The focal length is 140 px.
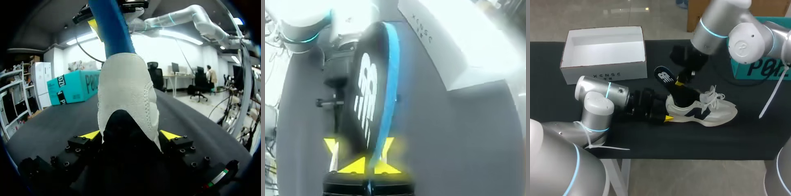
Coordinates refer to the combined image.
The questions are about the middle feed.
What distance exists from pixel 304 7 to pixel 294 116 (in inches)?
9.13

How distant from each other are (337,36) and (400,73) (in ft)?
0.563

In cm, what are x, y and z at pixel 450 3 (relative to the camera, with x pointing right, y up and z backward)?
(19.1, 30.1, -35.8)

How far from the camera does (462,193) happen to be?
0.769 ft

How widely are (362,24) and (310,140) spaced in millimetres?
241

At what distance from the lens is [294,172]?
0.201 metres

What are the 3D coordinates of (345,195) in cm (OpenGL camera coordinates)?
(-2.8, -5.8, -6.6)

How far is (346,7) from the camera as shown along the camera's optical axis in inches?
8.03

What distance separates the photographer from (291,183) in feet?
0.620

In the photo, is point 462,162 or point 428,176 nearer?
point 428,176

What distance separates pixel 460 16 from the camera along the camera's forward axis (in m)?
0.324

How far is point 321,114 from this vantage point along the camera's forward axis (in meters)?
0.263

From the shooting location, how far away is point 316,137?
24.2cm

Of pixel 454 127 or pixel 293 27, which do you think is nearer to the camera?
pixel 293 27

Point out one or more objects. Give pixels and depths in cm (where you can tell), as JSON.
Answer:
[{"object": "shoebox", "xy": [456, 32], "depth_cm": 27.9}, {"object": "insole", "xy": [370, 88]}]

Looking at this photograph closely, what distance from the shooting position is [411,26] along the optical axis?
41.7 cm

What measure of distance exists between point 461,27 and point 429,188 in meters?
0.372

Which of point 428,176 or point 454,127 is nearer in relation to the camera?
point 428,176
